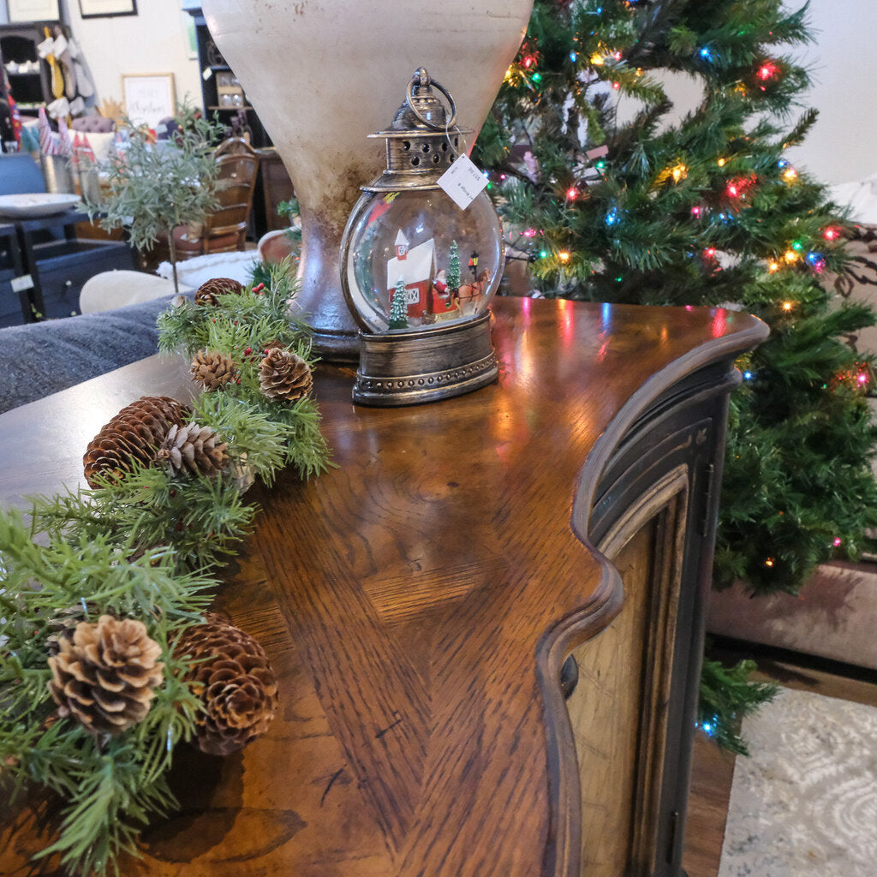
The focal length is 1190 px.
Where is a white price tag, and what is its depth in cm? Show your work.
Position in the image: (463, 181)
Opposite edges: (462, 154), (463, 210)
Size in pixels = √((463 − 462)² + (210 − 154)²) = 56 px
True size ≈ 4.4 cm
Distance = focal length × true size ÷ size in pixels = 1190 × 4.4 ÷ 56 = 93.5 cm
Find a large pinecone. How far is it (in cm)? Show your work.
Position in the image: (228, 684)
Opposite edges: (211, 612), (242, 747)
Size in pixels = √((242 − 211)² + (747 − 612)²) = 139 px
True size ≈ 6.8 cm
Distance = focal length × true size ÷ size in pixels = 1190 × 6.8 ÷ 139 = 58.2 cm
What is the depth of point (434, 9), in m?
0.93
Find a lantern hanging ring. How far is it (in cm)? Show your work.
Position in the image: (426, 84)
Opposite edges: (414, 74), (447, 128)
Size in pixels = √((447 − 414)² + (128 − 74)²) = 63 px
True size ≈ 4.9 cm
Distance = focal length × true size ÷ size in pixels = 1190 × 4.9 ÷ 63 = 92.6 cm
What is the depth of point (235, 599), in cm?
68.5
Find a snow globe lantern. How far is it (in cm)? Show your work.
Position in the image: (423, 262)
Opposite edges: (417, 402), (426, 70)
Size in pixels = √((426 − 417)² + (402 − 70)²) = 332 px
True size ≈ 25.9 cm
Distance = focal length × true size ÷ size in pixels = 1190 × 25.9 ÷ 332 = 92.8 cm
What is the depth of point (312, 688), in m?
0.63
